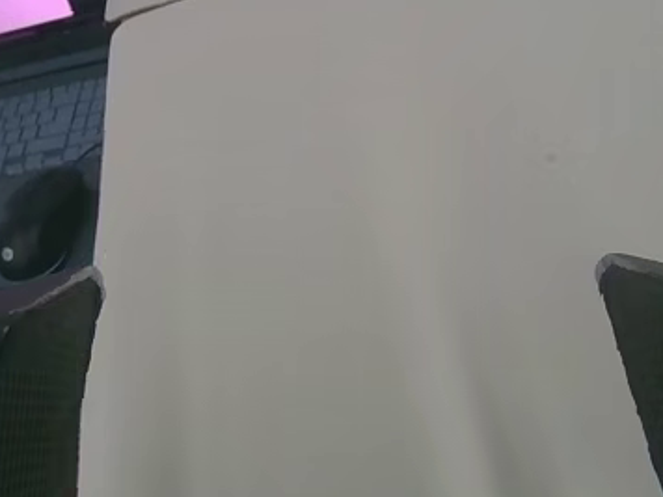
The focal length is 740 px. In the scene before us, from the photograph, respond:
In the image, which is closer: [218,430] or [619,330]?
[619,330]

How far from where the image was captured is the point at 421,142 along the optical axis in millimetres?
224

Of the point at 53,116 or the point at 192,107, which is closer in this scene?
the point at 192,107

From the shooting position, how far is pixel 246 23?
285 mm

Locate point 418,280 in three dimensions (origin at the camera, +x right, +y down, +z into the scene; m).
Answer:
(0.023, 0.008, 0.196)

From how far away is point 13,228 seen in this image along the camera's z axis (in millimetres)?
533

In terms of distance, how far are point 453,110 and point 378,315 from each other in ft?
0.24

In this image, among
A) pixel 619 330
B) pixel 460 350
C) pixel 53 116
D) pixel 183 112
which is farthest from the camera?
pixel 53 116

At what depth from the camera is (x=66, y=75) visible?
67.8 centimetres

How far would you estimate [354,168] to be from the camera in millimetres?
226

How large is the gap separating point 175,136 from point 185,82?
2.8cm

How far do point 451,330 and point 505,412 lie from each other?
0.081ft

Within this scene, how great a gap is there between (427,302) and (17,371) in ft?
0.43

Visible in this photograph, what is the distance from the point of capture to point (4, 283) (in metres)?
0.54

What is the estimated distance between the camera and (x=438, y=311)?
18.9 centimetres

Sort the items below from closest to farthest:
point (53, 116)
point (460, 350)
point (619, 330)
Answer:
point (619, 330), point (460, 350), point (53, 116)

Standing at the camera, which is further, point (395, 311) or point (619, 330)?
point (395, 311)

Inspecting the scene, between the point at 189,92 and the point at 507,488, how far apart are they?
0.18 metres

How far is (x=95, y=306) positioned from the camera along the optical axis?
101mm

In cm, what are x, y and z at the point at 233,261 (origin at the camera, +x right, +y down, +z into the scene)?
(-2.9, 0.4, 21.8)

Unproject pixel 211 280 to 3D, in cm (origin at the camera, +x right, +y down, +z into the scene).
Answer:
(-3.6, 0.9, 21.7)

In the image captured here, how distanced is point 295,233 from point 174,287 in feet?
0.13

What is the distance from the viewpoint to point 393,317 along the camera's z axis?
0.628 ft
